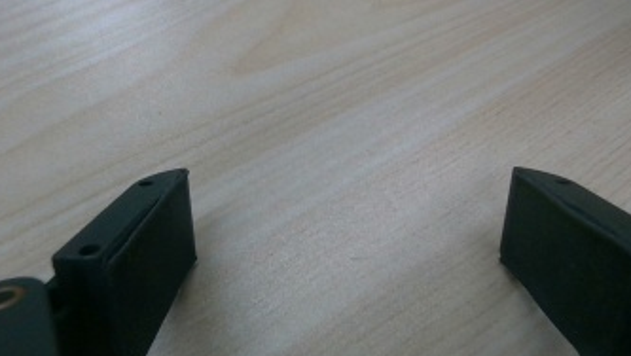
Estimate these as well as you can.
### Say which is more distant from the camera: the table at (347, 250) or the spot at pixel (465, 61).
the spot at pixel (465, 61)

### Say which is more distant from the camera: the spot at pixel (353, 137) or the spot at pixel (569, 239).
the spot at pixel (353, 137)

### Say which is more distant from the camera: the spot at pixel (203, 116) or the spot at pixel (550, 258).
the spot at pixel (203, 116)

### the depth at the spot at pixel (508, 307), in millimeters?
97 millimetres

